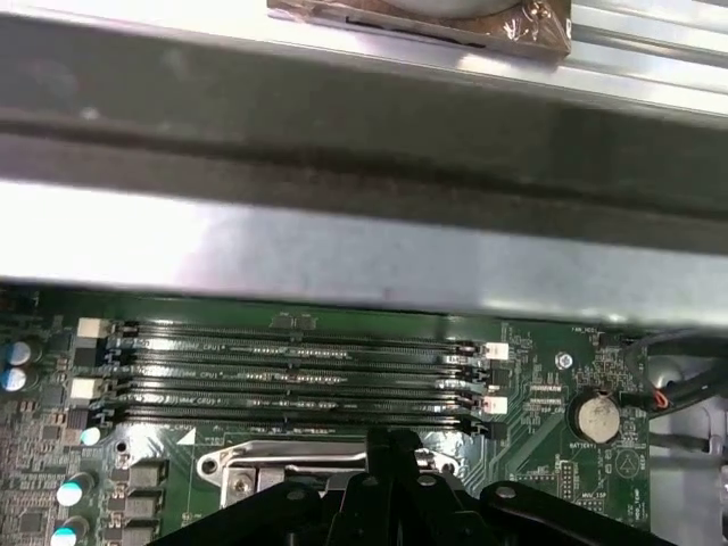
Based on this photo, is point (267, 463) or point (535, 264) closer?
point (267, 463)

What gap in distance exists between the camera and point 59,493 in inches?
5.99

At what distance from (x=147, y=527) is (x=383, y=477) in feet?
0.33

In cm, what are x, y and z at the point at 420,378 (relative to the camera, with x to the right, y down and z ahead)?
(2.4, 4.1, 18.5)

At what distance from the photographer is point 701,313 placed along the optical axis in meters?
0.20

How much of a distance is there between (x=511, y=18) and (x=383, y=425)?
0.690ft

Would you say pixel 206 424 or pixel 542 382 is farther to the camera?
pixel 542 382

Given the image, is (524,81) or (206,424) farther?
(524,81)

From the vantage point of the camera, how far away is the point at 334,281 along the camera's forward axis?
0.18 metres

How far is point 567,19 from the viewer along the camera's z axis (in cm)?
23.5

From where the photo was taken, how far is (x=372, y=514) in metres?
0.10

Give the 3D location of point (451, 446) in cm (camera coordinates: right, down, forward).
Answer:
(3.7, 6.9, 18.5)

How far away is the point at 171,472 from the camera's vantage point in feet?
0.55

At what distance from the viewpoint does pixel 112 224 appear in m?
0.17

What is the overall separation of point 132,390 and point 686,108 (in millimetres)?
314

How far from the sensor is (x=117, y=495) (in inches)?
6.38

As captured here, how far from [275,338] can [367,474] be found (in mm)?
76

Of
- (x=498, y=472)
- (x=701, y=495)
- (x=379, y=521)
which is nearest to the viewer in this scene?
(x=379, y=521)

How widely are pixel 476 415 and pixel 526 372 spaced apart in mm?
33

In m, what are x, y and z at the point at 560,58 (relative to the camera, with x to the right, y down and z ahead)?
(0.106, -0.117, 0.239)

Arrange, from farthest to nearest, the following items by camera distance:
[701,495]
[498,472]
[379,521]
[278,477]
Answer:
[701,495], [498,472], [278,477], [379,521]

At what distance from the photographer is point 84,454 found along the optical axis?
0.16 meters

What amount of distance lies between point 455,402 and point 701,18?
0.27 m
